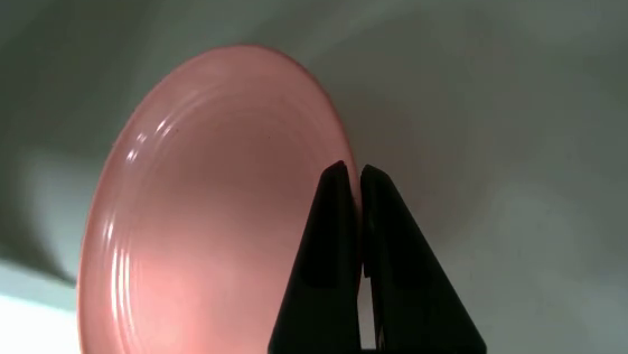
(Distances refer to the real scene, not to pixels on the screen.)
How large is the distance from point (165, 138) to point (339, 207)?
115mm

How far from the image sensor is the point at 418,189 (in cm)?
17.4

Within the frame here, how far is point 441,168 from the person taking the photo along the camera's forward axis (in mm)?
176

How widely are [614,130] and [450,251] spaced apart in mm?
91

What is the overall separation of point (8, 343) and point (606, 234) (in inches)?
13.30

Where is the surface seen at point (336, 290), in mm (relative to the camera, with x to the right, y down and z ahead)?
(5, 25, 80)

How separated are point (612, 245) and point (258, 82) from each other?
0.15 m

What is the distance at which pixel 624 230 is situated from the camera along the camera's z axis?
13.7 centimetres

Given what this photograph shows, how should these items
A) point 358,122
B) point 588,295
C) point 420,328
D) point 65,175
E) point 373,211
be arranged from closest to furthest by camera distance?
point 420,328
point 373,211
point 588,295
point 358,122
point 65,175

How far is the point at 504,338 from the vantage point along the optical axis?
0.442ft

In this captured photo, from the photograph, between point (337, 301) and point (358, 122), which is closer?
point (337, 301)

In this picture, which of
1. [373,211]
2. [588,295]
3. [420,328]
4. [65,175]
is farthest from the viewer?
[65,175]

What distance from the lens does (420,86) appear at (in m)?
0.20

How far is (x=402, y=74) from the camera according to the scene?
21.0 cm

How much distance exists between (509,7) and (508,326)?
17.6 cm

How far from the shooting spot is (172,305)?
0.555 ft

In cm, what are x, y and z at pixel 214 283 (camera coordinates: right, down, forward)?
(-4.4, 4.7, 16.1)

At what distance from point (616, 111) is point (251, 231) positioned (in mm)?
172

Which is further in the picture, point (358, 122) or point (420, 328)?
point (358, 122)

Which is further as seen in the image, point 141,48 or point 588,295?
point 141,48

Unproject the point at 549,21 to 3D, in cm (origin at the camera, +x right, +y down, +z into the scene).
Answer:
(12.8, -8.5, 19.4)

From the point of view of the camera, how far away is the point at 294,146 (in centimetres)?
14.4

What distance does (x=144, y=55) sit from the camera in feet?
1.02
